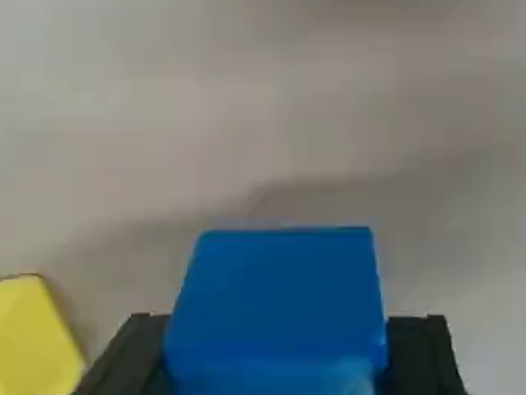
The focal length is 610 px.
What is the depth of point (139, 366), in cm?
11.6
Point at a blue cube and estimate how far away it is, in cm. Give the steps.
Location: (277, 369)
Opposite edges: (166, 358), (386, 358)
Size in the image = 386 - 166 = 220 px
Real size ~ 4.4 cm
Depth = focal length * real size / size in the image = 610 * 4.4 / 220 = 12.2 cm
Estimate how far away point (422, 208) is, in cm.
22.3
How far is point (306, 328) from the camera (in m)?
0.123
